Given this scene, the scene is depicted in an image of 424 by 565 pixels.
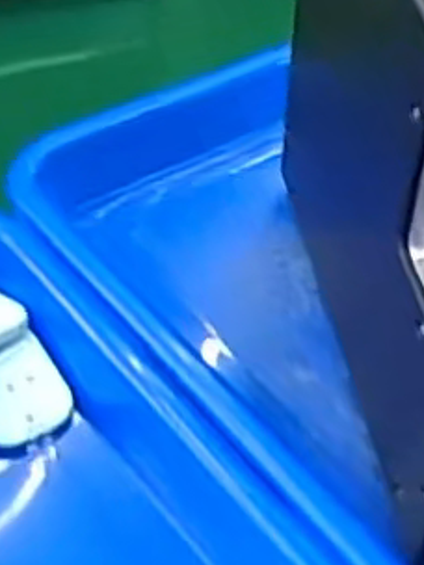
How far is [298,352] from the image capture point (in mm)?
366

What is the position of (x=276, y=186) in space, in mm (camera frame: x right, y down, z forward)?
(25, -38, 426)

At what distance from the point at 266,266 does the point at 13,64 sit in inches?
9.74

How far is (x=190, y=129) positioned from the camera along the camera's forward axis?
0.435 metres

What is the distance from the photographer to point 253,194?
1.391 ft

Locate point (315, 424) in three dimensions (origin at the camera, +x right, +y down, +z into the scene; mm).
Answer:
(33, 45, 343)

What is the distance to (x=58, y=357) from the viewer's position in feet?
1.161

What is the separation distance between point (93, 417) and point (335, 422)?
0.248 feet

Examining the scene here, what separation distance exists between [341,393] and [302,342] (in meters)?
0.024

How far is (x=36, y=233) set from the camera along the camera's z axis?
1.230 ft

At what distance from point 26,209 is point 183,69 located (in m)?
0.259

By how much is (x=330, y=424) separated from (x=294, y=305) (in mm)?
52

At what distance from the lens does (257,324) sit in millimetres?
374

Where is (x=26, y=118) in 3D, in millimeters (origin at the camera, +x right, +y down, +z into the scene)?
(-105, -94, 618)

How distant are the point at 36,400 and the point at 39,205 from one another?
76mm

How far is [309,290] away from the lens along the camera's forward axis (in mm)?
385

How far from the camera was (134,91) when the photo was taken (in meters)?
0.616

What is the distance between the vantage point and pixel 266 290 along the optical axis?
0.386m
